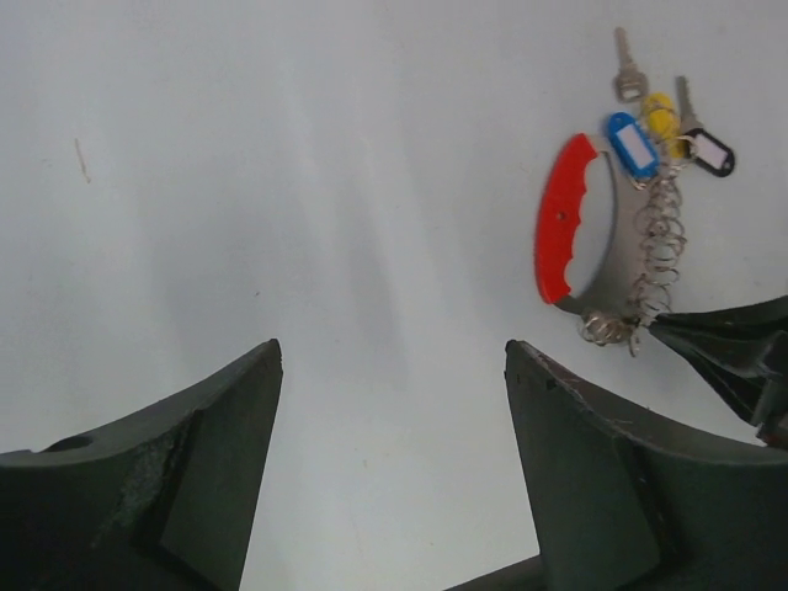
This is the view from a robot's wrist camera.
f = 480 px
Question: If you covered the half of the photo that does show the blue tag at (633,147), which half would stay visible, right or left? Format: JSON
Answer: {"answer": "left"}

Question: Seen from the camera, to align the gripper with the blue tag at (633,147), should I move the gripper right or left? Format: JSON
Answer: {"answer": "right"}

